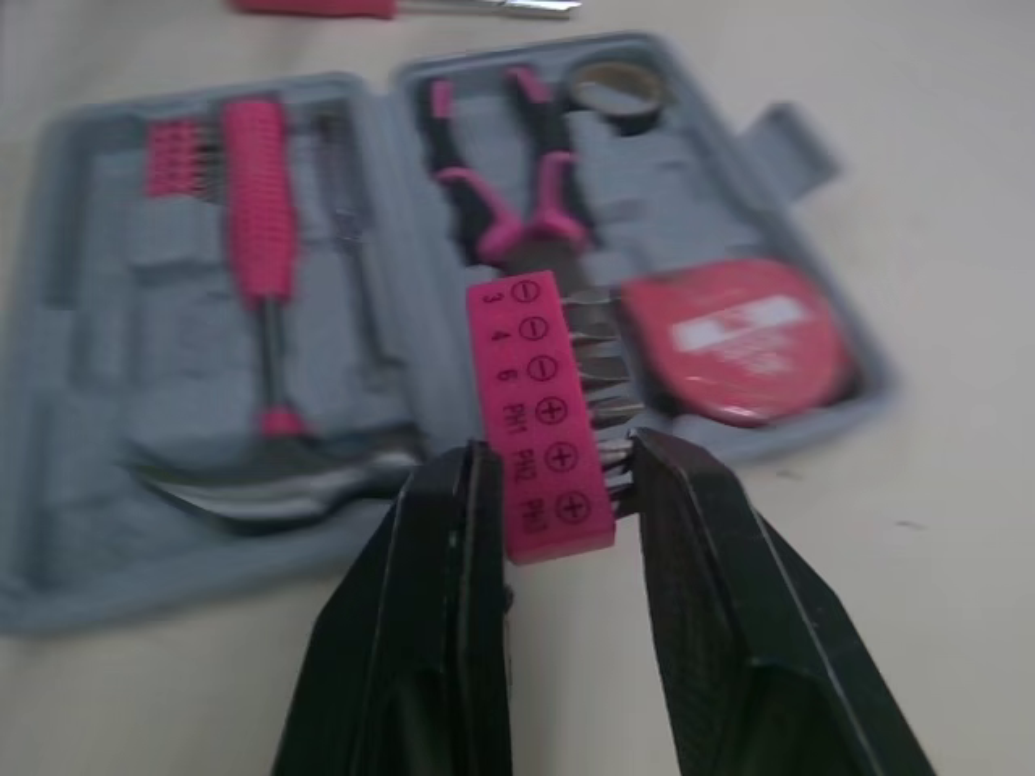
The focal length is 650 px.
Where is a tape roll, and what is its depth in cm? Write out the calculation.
Location: (623, 89)
Opposite edges: (575, 70), (660, 113)
Size in pixels = √((660 - 575)² + (113 - 70)²) = 95 px
Actual size ≈ 4.1 cm
Distance from the camera = focal length · actual size / size in pixels = 650 · 4.1 / 95 = 28.1 cm
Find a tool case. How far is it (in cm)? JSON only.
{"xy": [126, 359], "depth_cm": 19.2}
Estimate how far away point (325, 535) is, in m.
0.158
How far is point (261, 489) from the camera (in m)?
0.165
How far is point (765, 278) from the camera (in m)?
0.202
